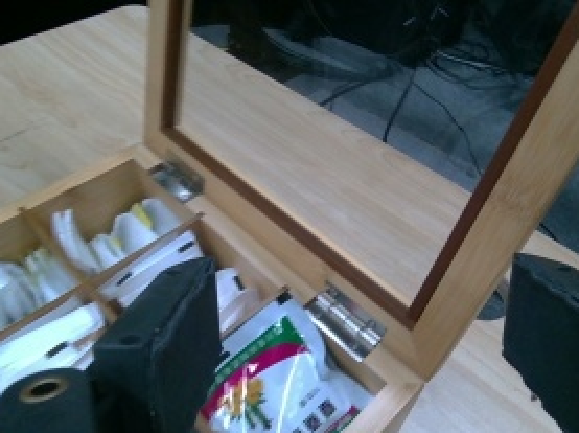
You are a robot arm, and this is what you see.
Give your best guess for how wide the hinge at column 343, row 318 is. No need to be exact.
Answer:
Approximately 2 centimetres.
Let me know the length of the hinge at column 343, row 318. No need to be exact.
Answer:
Approximately 4 centimetres.
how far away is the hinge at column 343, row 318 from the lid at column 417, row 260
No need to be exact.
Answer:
Approximately 4 centimetres.
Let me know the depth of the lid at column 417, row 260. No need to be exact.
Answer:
Approximately 21 centimetres.
